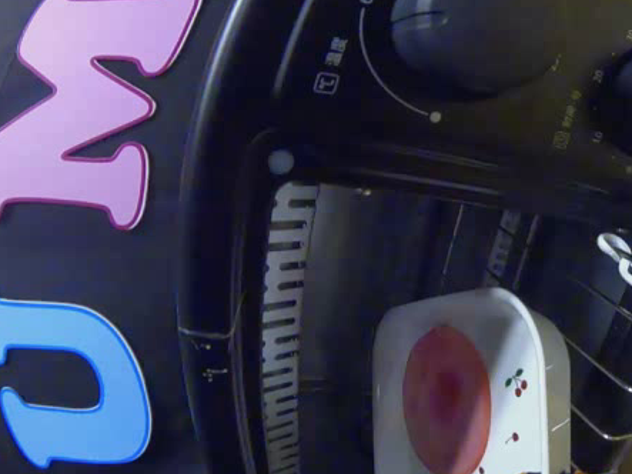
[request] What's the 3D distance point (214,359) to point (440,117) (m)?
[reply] 0.084 meters.
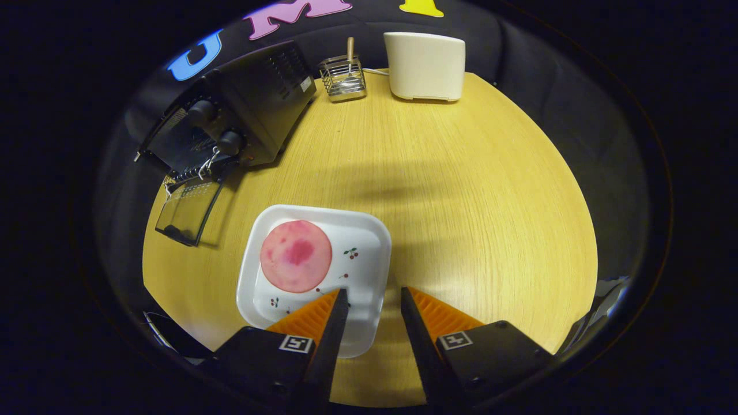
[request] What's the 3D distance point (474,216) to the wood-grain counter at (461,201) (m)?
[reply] 0.024 meters.
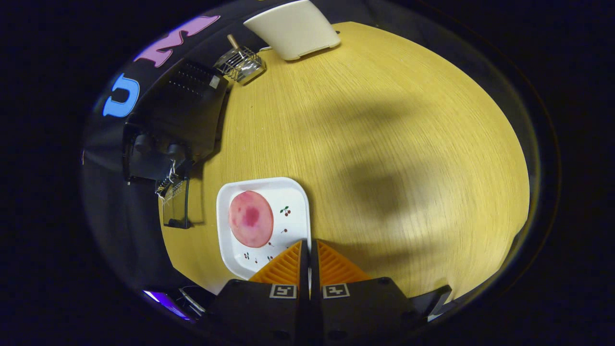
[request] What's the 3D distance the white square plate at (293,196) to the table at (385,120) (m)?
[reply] 0.144 meters.
